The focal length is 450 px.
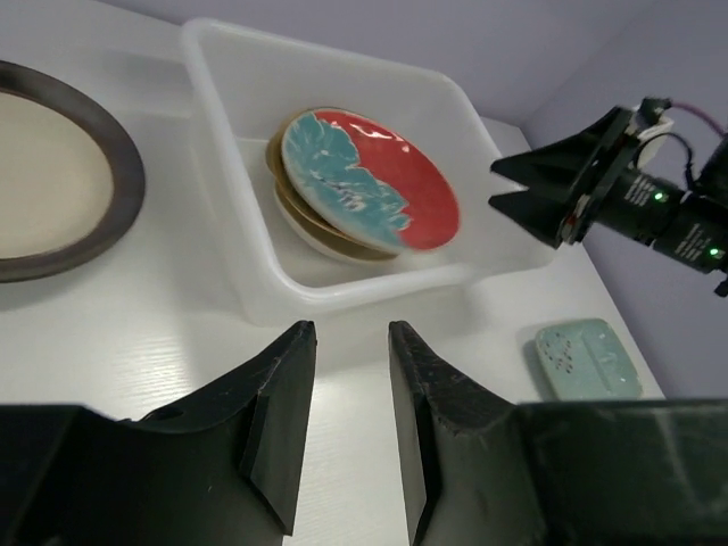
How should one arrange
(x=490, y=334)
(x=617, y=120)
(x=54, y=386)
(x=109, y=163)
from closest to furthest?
(x=54, y=386) < (x=617, y=120) < (x=109, y=163) < (x=490, y=334)

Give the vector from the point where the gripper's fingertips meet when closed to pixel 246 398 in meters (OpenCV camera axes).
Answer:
(-0.017, 0.006, -0.067)

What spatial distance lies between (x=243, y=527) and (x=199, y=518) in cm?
1.7

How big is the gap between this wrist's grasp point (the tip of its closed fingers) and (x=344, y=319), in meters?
0.331

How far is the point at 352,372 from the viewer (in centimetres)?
45.2

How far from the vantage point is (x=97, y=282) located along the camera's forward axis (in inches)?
14.42

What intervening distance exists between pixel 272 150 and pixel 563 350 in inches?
19.26

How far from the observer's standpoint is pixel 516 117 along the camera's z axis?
99.2 centimetres

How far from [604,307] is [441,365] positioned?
0.798 metres

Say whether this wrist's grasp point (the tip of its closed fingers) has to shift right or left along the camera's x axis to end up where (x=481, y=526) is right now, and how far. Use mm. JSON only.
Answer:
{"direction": "right", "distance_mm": 18}

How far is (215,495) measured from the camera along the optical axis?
0.060m

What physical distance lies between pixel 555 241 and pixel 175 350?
1.209 ft

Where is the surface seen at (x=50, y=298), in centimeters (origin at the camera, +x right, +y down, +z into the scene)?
(-24.7, 1.5, 34.3)

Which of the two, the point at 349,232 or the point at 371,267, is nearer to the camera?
the point at 349,232

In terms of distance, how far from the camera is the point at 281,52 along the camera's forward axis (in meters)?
0.475

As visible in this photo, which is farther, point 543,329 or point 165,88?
point 543,329

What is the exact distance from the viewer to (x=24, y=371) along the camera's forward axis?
0.313 m

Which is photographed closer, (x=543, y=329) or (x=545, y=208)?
(x=545, y=208)

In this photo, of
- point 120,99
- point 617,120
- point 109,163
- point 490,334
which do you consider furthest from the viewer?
point 490,334

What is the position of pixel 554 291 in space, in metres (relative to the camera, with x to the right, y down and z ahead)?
(0.305, 0.020, 0.723)

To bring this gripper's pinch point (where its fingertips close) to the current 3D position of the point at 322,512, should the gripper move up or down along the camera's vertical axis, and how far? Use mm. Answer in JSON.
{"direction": "down", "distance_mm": 180}

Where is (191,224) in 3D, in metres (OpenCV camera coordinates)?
(-0.173, -0.054, 0.438)

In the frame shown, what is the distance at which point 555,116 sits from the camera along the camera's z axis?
0.948 m

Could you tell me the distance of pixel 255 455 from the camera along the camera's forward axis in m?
0.077

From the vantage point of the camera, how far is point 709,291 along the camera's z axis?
731mm

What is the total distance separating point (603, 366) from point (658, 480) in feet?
2.429

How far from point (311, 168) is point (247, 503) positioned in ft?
1.269
